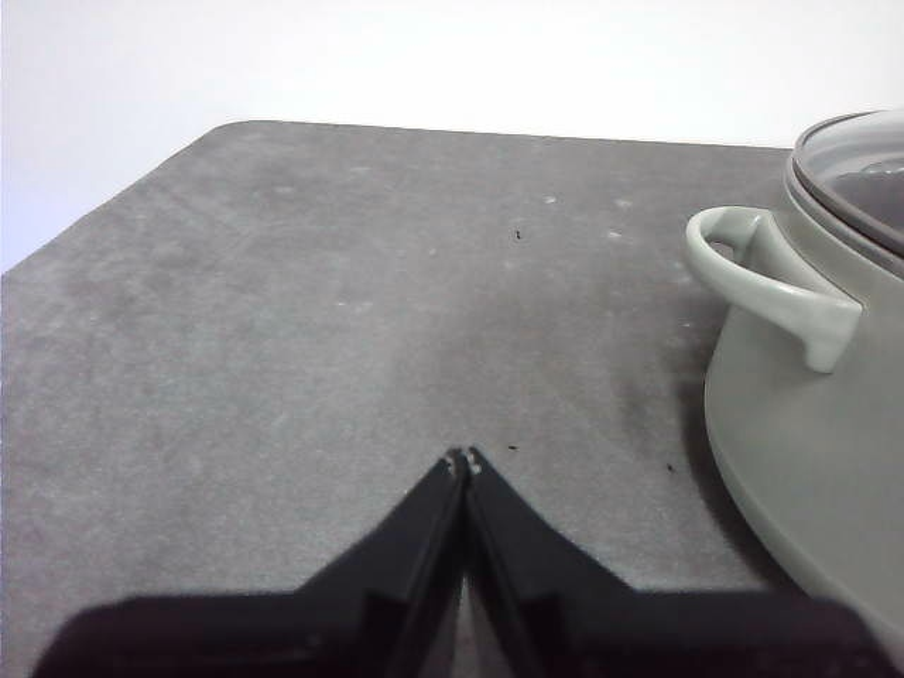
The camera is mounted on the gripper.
How far must you still advance to be level with the lid? No need to be exact.
Answer: The lid is 171 millimeters ahead.
Does the lid appear on the right-hand side relative to the gripper?
Answer: yep
Up or down in the image to point at the lid?
Answer: Direction: up.
